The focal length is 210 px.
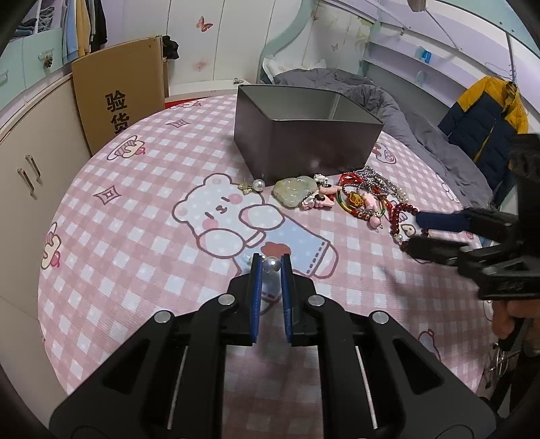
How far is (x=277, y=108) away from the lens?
236 millimetres

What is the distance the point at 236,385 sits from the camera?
0.084 meters

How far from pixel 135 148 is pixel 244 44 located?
63.57 inches

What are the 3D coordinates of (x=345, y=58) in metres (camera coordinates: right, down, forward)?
(0.752, -1.518, 1.622)

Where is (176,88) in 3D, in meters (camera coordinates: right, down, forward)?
(-0.687, -0.857, 1.206)

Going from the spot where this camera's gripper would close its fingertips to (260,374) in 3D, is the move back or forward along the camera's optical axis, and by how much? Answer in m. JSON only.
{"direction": "back", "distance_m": 0.040}

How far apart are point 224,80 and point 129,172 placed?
1.589m

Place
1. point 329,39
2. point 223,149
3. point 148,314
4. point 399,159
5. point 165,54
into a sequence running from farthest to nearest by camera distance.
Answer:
point 329,39, point 165,54, point 399,159, point 223,149, point 148,314

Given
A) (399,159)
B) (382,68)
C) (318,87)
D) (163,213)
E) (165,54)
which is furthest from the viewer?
(382,68)

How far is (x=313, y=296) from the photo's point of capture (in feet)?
0.263

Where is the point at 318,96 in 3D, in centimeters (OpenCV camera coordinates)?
(6.1, -14.7, 24.0)

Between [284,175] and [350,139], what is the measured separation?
0.077 meters

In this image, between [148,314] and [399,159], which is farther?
[399,159]

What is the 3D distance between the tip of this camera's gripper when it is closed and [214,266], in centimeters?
3.9

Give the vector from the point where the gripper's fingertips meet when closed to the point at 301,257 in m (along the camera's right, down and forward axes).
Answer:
(0.022, 0.001, 0.018)

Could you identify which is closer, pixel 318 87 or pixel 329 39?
pixel 318 87

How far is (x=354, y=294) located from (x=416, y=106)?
200.5 centimetres

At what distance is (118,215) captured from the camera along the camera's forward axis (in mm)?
142

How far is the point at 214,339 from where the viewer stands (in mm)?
57

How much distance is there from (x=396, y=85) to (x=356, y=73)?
0.504 m

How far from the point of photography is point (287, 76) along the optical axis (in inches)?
50.61

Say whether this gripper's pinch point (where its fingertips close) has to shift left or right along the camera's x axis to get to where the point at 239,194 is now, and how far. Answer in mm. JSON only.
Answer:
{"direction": "left", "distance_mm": 28}

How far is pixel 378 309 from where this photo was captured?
5.03 inches

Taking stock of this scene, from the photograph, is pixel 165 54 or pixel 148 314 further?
pixel 165 54

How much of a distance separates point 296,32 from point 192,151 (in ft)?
5.890

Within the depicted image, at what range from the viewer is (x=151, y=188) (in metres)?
0.168

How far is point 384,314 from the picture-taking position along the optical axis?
0.065 metres
